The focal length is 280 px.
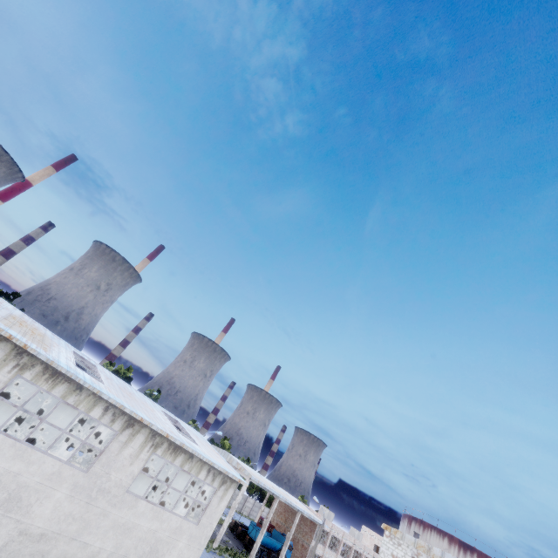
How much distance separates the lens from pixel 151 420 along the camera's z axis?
16203mm

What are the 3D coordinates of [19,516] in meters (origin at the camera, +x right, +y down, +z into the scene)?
(-11.29, 10.35, 12.15)

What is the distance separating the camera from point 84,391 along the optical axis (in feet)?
46.1

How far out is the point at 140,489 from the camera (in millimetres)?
24219

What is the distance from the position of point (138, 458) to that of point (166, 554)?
6095 millimetres

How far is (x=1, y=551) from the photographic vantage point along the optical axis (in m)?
11.7

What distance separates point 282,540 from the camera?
44.0 metres

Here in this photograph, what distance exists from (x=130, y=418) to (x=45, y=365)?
5036 mm

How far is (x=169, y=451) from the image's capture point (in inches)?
652

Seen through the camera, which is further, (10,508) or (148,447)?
(148,447)

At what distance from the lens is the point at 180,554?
16500 millimetres

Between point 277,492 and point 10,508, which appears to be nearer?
point 10,508

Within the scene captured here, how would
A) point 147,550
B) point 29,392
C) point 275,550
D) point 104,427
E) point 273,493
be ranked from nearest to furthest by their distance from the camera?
1. point 147,550
2. point 29,392
3. point 104,427
4. point 273,493
5. point 275,550

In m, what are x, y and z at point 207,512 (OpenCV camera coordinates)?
(-4.58, 14.86, 17.78)

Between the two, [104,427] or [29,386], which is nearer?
[29,386]

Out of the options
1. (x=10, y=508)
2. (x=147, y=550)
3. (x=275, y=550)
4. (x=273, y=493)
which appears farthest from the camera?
(x=275, y=550)

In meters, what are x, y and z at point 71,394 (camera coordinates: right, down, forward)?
(-10.18, 5.68, 13.71)

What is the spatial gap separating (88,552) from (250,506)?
6842 centimetres

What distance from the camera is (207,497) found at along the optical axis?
19.8 metres

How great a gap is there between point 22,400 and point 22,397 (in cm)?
30

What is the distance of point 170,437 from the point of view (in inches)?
640

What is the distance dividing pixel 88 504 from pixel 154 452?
134 inches

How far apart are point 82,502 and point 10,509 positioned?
8.92 ft
